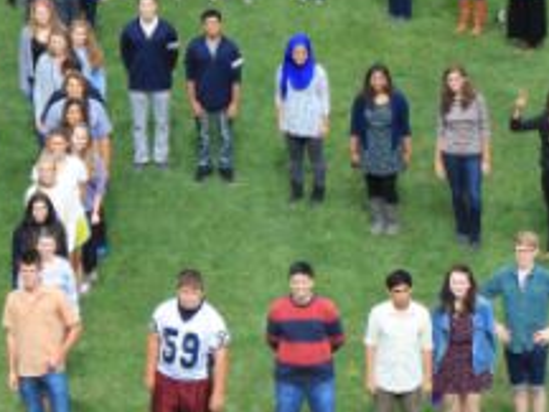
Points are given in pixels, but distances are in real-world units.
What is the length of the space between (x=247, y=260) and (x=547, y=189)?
9.16ft

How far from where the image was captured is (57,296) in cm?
1863

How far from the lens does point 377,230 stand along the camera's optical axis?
902 inches

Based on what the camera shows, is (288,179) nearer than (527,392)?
No

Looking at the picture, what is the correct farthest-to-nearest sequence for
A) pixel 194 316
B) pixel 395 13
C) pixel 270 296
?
pixel 395 13
pixel 270 296
pixel 194 316

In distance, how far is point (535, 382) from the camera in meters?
19.6

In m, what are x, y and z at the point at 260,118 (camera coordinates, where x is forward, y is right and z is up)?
(25.02, -0.14, 0.89)

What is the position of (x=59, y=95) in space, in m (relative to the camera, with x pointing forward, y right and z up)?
(22.19, -1.94, 1.00)

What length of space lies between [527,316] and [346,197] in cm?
461

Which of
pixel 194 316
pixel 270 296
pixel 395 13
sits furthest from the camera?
pixel 395 13

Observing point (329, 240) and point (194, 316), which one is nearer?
point (194, 316)

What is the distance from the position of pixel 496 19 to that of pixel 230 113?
4.84 meters

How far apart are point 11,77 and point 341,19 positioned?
3820 mm

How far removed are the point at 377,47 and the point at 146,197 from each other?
13.5 ft

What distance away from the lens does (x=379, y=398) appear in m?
18.9

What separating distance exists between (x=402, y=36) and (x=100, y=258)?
5.71 metres

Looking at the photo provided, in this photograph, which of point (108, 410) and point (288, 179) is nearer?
point (108, 410)

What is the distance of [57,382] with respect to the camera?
18.8 metres

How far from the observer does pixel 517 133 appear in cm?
2490

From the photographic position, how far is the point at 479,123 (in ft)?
72.8

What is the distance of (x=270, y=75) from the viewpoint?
25800 mm

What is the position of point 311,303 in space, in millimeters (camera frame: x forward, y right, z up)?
(18560, 276, -735)

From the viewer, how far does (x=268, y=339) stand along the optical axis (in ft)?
63.3
